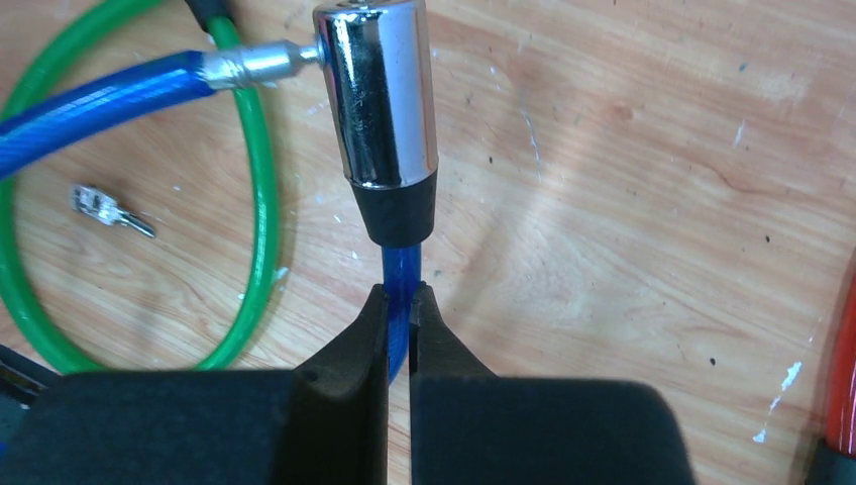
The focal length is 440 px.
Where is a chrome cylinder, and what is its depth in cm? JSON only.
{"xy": [372, 30], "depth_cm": 8.8}
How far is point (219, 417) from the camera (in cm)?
3.1
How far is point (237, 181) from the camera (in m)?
0.234
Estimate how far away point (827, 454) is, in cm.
18.6
